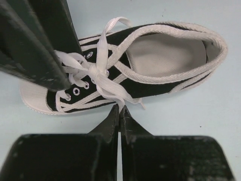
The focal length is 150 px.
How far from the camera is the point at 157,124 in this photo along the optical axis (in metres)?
0.21

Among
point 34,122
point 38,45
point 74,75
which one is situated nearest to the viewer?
point 38,45

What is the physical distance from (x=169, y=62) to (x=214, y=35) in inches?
2.32

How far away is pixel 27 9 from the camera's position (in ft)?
0.24

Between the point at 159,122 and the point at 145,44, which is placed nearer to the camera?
the point at 145,44

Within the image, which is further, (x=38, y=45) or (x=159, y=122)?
(x=159, y=122)

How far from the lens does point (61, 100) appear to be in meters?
0.17

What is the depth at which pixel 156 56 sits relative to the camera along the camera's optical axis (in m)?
0.17

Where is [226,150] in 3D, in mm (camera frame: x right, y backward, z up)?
(142, -196, -80)

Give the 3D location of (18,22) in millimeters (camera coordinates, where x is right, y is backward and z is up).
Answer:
(-49, -69, 33)

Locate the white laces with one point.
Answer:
(98, 72)

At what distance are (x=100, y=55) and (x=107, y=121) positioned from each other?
0.184 feet

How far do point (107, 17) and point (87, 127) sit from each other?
0.16 metres

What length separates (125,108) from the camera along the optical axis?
0.14 metres

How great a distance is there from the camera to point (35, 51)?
84mm

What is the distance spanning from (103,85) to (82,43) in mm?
65

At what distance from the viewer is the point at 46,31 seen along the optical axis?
126 millimetres

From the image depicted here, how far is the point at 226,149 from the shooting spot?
196 mm
